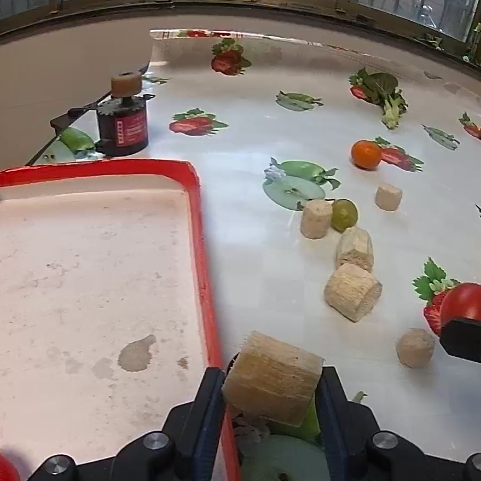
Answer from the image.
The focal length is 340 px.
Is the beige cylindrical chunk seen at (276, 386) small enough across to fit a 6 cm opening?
yes

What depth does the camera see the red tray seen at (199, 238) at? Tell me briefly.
22.3 cm from the camera.

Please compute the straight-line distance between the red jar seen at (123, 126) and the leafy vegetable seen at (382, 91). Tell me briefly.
My estimate is 47.8 cm.

